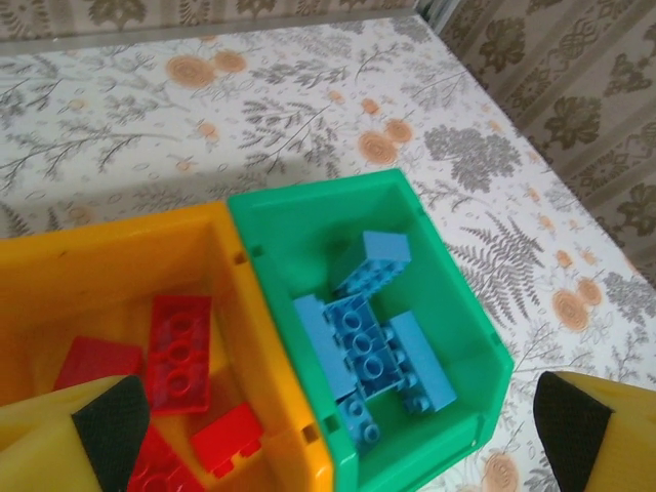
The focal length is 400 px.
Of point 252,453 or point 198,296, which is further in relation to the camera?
point 198,296

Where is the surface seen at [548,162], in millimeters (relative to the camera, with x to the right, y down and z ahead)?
(299, -116, 545)

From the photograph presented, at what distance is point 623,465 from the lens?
0.066 metres

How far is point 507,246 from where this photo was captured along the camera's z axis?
38.5 cm

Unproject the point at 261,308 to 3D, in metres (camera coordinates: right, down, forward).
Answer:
(-0.033, 0.029, 0.191)

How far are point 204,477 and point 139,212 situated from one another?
17.1 cm

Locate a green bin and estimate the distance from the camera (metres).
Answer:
(451, 297), 0.242 metres

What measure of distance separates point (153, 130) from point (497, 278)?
317 mm

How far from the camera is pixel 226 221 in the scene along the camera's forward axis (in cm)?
20.6

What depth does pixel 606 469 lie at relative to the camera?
70 millimetres

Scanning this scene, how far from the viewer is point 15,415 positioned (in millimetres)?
72

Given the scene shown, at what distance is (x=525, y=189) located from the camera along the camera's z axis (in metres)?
0.437

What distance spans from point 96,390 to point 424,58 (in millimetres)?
508

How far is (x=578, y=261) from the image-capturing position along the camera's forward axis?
1.349ft

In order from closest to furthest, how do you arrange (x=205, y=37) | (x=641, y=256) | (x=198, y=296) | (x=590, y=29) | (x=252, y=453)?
1. (x=252, y=453)
2. (x=198, y=296)
3. (x=205, y=37)
4. (x=590, y=29)
5. (x=641, y=256)

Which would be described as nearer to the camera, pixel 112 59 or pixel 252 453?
pixel 252 453

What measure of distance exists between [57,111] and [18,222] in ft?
0.309

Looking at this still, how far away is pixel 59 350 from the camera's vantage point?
218 mm

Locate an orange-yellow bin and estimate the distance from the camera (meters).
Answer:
(103, 256), 0.190 meters
